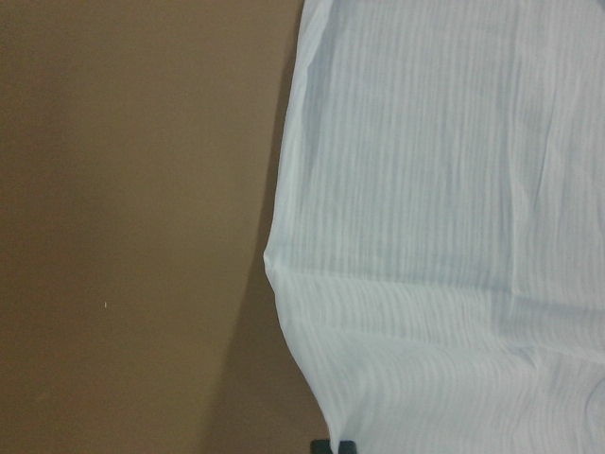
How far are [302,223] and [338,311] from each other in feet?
0.174

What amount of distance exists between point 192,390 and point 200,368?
1.2 centimetres

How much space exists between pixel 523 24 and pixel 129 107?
0.245 m

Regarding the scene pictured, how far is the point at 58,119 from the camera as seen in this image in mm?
239

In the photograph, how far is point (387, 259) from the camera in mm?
253

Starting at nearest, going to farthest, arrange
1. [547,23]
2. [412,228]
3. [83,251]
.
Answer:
[83,251] → [412,228] → [547,23]

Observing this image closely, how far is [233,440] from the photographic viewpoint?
0.237 metres

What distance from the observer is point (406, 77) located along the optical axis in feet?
0.867

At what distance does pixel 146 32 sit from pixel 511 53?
0.220m

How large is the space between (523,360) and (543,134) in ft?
0.450

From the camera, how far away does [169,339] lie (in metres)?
0.237

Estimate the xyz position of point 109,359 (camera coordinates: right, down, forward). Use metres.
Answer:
(-0.103, 0.069, 0.232)

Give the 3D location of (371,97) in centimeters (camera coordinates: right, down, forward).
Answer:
(4.0, -7.8, 26.0)

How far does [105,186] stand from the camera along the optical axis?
23.9 centimetres

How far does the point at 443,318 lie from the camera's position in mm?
253

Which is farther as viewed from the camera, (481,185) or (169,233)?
(481,185)

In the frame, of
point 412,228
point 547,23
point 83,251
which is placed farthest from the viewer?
point 547,23

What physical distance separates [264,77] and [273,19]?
1.41 inches

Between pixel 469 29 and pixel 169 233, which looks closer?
pixel 169 233

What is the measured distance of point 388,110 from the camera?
10.28 inches

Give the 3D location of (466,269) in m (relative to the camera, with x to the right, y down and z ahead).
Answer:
(0.096, 0.023, 0.258)

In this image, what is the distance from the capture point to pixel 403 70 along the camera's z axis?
264mm
